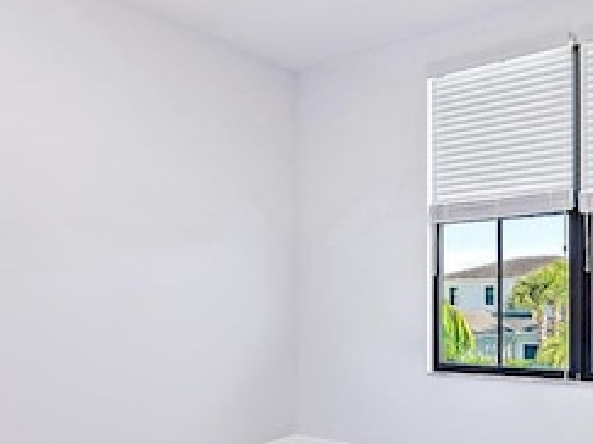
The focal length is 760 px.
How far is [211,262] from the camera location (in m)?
4.68

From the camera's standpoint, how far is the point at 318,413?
16.7 feet

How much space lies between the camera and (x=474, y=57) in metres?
4.56

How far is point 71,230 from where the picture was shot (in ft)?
12.9

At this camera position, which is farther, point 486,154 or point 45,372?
point 486,154

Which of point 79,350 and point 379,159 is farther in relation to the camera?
point 379,159

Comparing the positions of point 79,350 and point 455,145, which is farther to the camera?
point 455,145

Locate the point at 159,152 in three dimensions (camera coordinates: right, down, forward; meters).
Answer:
(-0.77, -0.37, 4.44)

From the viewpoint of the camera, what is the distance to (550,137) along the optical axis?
424cm

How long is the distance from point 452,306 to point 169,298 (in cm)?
171

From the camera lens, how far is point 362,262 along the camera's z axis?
4.98 meters

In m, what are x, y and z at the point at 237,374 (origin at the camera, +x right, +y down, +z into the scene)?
(-0.37, 0.98, 4.78)

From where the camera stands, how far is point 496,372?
4.33 metres

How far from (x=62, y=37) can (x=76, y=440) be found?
202 cm

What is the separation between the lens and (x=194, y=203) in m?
4.61

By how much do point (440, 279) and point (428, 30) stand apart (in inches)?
59.3

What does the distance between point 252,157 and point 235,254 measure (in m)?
0.66

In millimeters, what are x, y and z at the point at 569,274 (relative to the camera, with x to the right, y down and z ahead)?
(1506, 297, 4113)

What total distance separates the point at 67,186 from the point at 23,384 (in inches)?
39.6

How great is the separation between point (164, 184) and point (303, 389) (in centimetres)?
175

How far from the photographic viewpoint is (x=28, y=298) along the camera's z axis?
3.68 m
